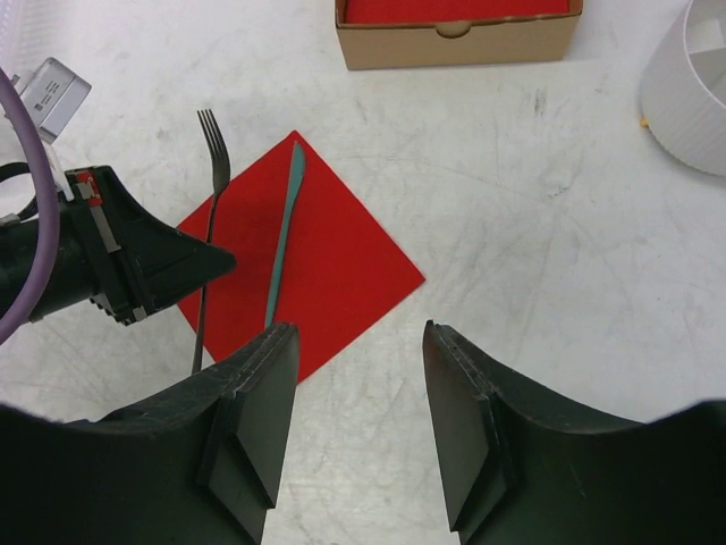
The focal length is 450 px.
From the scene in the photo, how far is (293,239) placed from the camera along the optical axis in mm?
427

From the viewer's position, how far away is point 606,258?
37.8 cm

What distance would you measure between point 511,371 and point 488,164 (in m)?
0.346

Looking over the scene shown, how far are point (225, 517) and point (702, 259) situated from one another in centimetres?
42.4

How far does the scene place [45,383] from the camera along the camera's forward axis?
1.454 ft

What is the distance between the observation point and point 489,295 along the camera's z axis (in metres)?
0.388

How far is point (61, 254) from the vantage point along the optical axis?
25.3 cm

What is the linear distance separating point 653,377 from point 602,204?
0.487ft

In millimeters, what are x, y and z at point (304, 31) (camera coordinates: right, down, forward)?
(-60, -255, 471)

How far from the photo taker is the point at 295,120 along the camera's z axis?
17.80 inches

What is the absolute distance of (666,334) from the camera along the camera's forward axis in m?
0.359

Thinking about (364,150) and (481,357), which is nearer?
(481,357)

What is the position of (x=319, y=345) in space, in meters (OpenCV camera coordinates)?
(-0.037, 0.067, 0.403)

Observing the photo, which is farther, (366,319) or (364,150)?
(364,150)

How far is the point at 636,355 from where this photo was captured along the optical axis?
36.0 centimetres

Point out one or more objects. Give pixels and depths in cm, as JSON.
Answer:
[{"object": "dark fork", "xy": [220, 175], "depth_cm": 45.2}, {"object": "white cup", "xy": [691, 91], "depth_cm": 31.0}, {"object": "slim grey-teal knife", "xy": [281, 239], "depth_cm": 42.6}]

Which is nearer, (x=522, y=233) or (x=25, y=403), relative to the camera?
(x=522, y=233)

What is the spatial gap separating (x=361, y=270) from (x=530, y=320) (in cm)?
15.3
